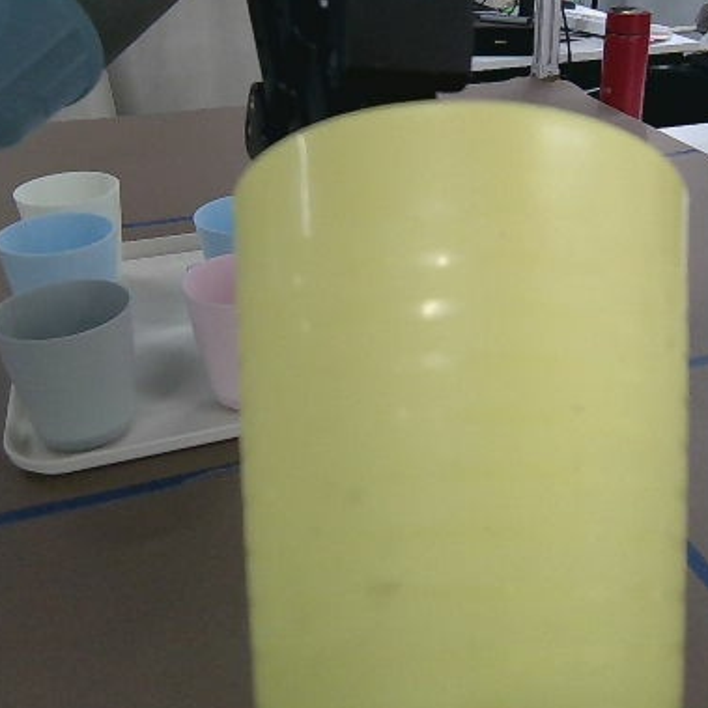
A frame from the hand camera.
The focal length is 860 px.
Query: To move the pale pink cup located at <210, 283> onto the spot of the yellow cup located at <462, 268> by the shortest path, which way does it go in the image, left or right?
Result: right
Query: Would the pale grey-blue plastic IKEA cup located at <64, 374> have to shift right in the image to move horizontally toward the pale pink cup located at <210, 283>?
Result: yes
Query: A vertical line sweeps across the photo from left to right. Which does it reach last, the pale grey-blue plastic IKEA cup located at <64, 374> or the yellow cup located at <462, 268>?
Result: the yellow cup
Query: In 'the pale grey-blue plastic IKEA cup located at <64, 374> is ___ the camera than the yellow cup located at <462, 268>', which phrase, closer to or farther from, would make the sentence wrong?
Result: closer to
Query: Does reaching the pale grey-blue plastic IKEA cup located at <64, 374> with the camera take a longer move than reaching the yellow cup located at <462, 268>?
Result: yes
